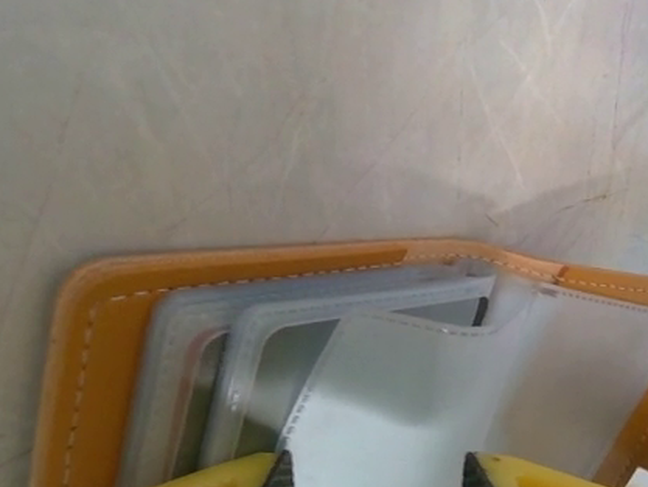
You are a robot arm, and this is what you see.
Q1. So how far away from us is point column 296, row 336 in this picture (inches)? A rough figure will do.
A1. About 3 in.

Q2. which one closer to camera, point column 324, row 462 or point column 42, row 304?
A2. Point column 42, row 304.

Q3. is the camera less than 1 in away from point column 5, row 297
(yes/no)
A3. No.

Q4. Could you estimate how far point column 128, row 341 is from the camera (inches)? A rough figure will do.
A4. About 3 in.

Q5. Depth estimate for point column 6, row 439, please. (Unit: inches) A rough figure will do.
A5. About 3 in.

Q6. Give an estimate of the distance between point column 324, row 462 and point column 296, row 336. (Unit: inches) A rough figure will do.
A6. About 1 in.

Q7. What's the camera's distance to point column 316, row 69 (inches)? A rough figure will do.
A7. About 3 in.

